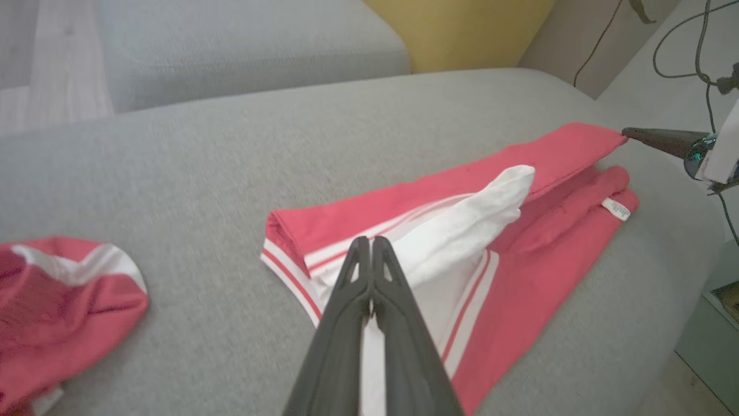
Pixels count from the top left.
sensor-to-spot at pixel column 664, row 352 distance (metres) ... 0.27
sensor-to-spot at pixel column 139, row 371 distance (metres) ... 0.15
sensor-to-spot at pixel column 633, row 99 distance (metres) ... 0.80
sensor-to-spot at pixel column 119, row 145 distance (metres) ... 0.25
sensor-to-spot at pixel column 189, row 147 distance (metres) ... 0.26
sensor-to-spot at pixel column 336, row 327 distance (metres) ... 0.07
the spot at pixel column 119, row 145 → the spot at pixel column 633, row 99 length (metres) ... 1.18
